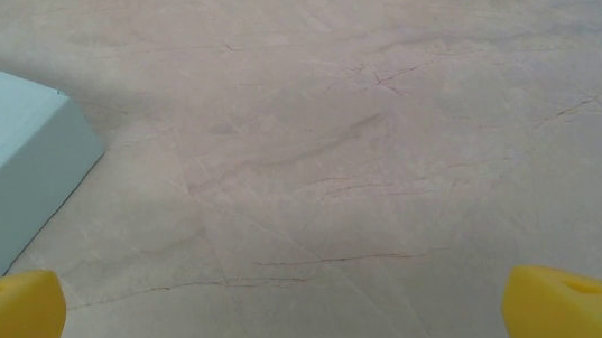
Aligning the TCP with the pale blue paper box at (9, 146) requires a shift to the left.
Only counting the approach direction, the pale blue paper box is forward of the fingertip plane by 79 mm.
